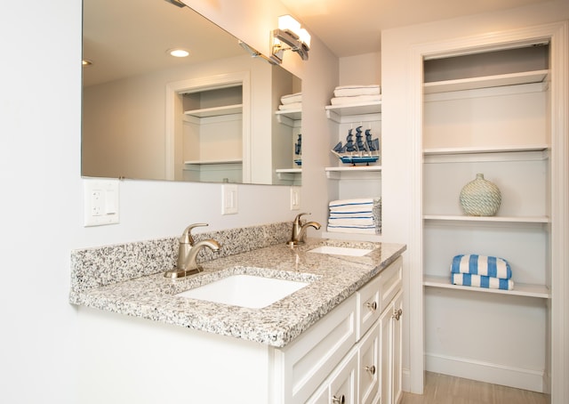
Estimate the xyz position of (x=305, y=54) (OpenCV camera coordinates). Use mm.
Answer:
(109, -768, 1969)

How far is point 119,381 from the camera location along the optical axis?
0.90m

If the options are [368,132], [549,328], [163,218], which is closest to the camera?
[163,218]

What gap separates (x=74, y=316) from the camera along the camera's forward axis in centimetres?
95

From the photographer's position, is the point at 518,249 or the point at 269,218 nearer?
the point at 269,218

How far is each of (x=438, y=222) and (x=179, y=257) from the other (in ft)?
6.52

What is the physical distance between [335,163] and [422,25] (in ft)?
3.33

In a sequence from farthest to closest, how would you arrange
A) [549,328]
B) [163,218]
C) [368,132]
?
[368,132] > [549,328] > [163,218]

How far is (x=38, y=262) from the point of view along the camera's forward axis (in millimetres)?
866

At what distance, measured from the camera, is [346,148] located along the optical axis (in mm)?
2551

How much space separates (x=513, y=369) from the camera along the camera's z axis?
237cm

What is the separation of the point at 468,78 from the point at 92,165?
2.21m

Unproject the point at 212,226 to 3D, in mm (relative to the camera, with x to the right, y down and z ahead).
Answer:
(-278, 94, 1444)

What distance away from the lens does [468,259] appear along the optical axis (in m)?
2.33

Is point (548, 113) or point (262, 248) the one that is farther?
point (548, 113)

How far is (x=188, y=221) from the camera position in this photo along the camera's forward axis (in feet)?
4.34

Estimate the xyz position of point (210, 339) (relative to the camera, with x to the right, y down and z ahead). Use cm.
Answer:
(-15, 28, 78)

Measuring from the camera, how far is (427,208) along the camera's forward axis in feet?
8.54

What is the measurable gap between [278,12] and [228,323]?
5.57 ft

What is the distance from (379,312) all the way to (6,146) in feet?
4.21

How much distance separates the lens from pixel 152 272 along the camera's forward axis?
114cm

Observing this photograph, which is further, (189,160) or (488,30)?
(488,30)

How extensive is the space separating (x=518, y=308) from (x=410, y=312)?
2.36 ft
